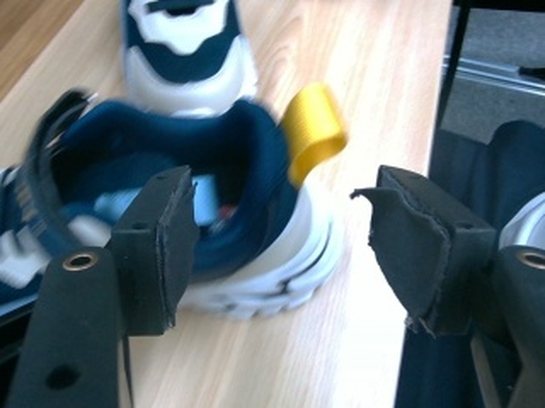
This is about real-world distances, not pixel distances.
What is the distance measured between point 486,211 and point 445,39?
14.0 centimetres

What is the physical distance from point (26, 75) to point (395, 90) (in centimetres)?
27.9

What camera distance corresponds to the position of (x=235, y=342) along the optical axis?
0.191m

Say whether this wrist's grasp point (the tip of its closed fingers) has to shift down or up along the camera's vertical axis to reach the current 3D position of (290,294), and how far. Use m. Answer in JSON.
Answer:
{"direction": "down", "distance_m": 0.046}

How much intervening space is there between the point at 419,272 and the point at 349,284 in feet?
0.401

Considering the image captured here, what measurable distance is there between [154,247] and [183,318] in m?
0.133

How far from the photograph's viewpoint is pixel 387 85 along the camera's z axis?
0.272 meters

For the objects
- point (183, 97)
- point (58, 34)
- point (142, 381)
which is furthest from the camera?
point (58, 34)

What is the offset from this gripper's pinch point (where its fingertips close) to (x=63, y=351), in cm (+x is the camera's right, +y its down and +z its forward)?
(-3.7, 2.0, -5.8)

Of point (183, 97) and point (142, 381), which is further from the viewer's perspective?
point (183, 97)

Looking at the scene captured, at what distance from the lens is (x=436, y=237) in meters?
0.081

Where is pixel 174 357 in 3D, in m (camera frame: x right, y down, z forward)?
(-0.050, 0.079, 0.187)

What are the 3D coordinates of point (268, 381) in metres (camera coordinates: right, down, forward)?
(-0.002, 0.088, 0.183)

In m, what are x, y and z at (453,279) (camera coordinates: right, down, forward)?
(0.038, 0.016, 0.080)

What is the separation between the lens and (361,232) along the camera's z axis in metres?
0.220

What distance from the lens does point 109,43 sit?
292mm

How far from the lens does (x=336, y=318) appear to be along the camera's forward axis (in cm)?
19.7

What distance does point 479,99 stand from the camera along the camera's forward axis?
0.969 m

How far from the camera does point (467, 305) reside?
81 millimetres

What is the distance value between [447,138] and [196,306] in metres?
0.272

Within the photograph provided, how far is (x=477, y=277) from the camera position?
3.12 inches

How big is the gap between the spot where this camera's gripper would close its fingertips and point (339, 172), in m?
0.133

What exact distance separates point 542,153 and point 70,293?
0.367 meters

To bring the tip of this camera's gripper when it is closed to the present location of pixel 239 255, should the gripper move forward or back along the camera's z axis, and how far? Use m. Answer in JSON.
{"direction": "forward", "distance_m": 0.036}

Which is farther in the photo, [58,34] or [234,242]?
[58,34]

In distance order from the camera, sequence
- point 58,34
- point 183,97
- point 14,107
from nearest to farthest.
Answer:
1. point 183,97
2. point 14,107
3. point 58,34
